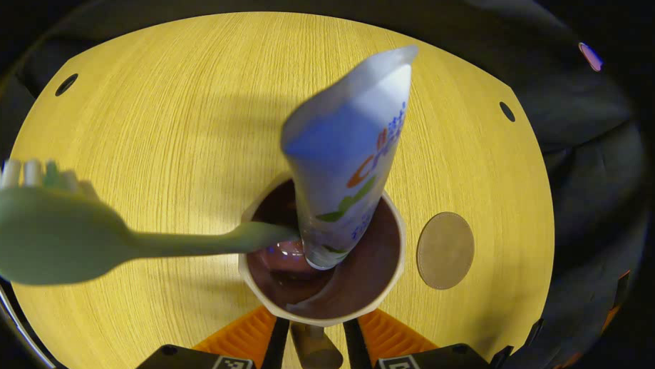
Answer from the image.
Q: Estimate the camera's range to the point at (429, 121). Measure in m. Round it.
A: Approximately 0.35 m
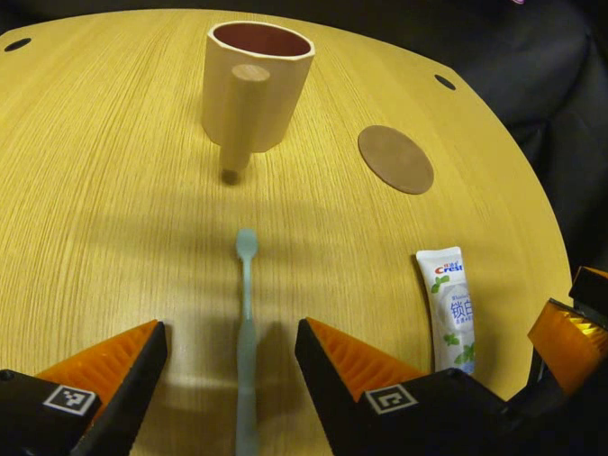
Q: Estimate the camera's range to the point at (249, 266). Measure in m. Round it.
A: Approximately 0.17 m
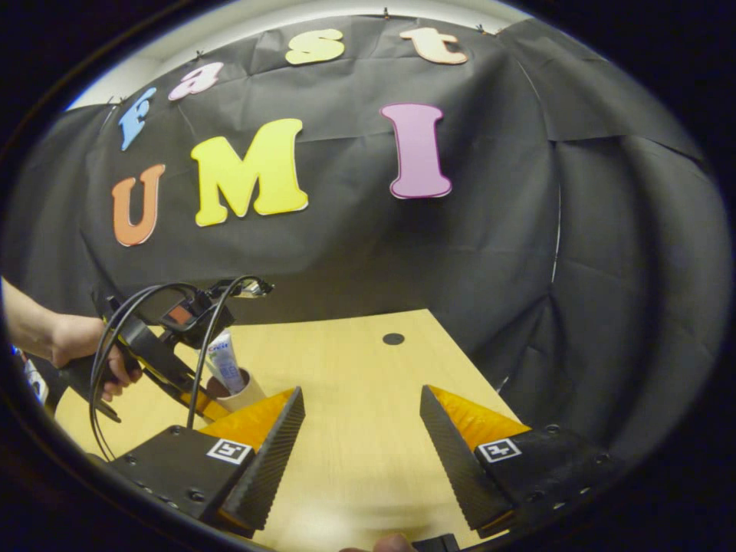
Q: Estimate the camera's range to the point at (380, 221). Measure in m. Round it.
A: Approximately 0.59 m
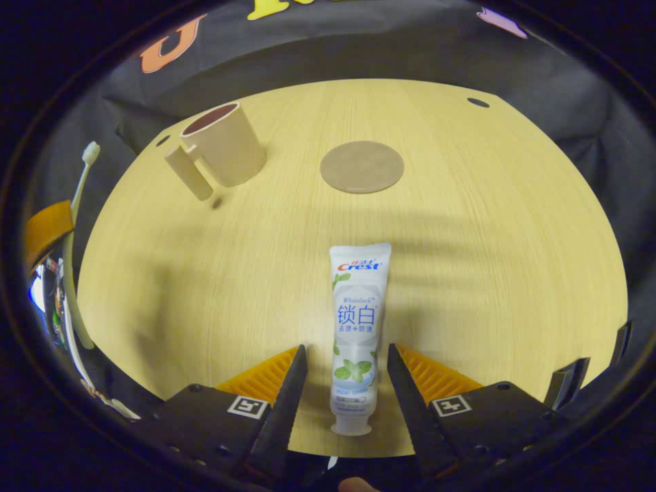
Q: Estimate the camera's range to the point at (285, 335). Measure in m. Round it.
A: Approximately 0.15 m
